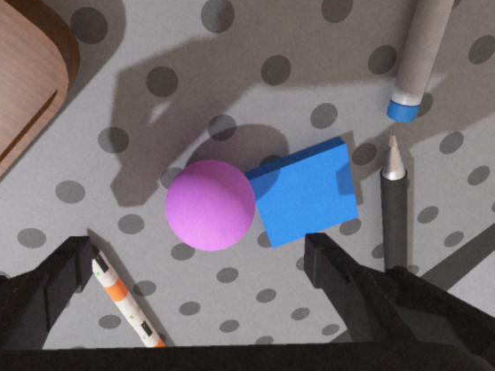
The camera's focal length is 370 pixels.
1. Work out how far left or right the tile near (305, 192) is from the claw. No need to be exact.
Close to 2in right.
2. Along the gripper's forward direction, how far do the fingertips have left to the spot at (493, 146)? No need to be exact.
Approximately 2in.
3. Based on the wrist camera, what up or down move of the end effector aligns it with the ball near (210, 205)? No need to be exact.
1in up in the wrist view.
4. Looking at the image, how far left or right of the fingertips is the pen near (123, 298)? No need to be exact.
Close to 2in left.
